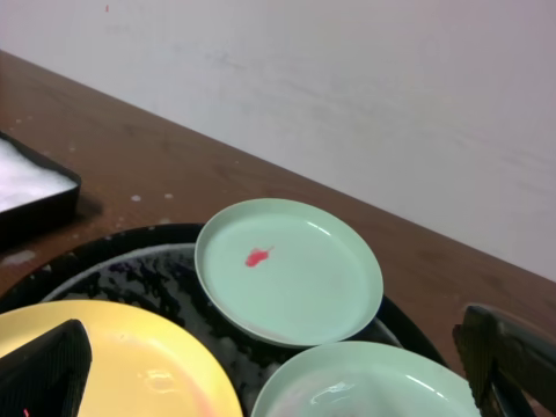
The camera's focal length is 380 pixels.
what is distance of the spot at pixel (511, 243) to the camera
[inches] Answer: 22.7 in
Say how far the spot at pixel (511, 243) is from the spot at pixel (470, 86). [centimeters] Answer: 24.4 cm
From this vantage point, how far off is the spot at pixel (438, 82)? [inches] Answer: 21.0 in
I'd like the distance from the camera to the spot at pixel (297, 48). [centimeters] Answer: 58.4 cm
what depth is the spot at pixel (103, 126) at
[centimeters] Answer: 62.7 cm
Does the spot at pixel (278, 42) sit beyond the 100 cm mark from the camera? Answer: no
